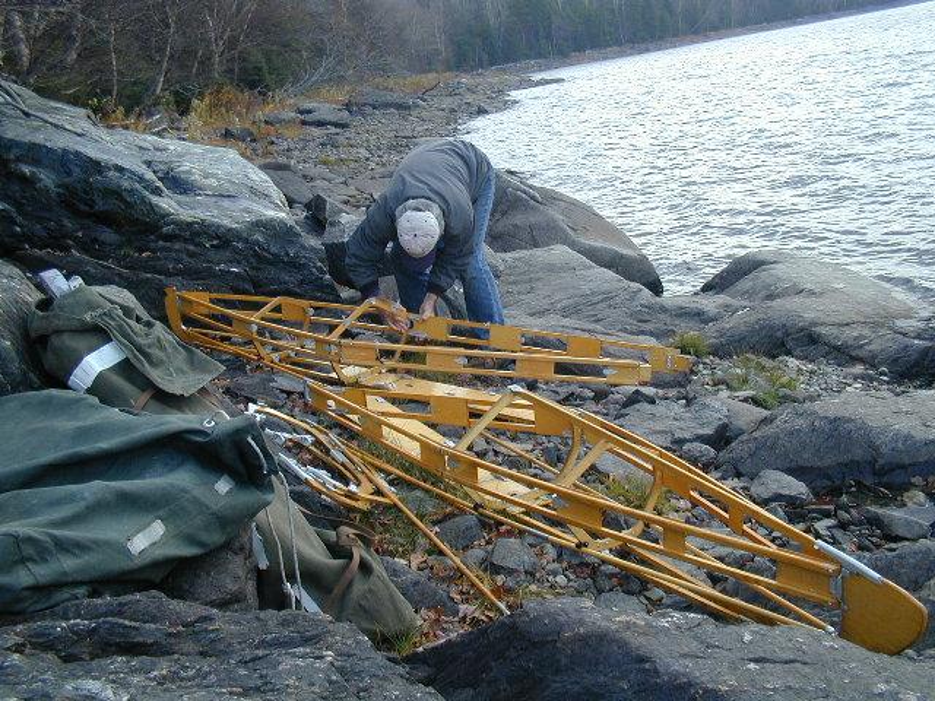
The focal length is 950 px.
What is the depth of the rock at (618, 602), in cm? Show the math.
Edges: (596, 597), (647, 609)
Physical size ~ 25.3 cm
Size in the image = sqrt((647 - 596)**2 + (609 - 597)**2) = 52 px
Depth = focal length * physical size / size in the image = 950 * 25.3 / 52 = 462.2 cm
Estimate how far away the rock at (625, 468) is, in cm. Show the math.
Edges: (601, 456), (650, 480)
Physical size ~ 33.6 cm
Size in the image = sqrt((650 - 601)**2 + (480 - 456)**2) = 55 px
Depth = focal length * physical size / size in the image = 950 * 33.6 / 55 = 580.4 cm
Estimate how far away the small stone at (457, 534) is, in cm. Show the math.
Edges: (439, 536), (480, 520)
Physical size ~ 23.6 cm
Size in the image = sqrt((480 - 439)**2 + (536 - 520)**2) = 44 px
Depth = focal length * physical size / size in the image = 950 * 23.6 / 44 = 509.5 cm
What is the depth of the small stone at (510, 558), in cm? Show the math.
Edges: (487, 560), (538, 560)
Physical size ~ 25.8 cm
Size in the image = 538 - 487 = 51 px
Depth = focal length * physical size / size in the image = 950 * 25.8 / 51 = 480.6 cm
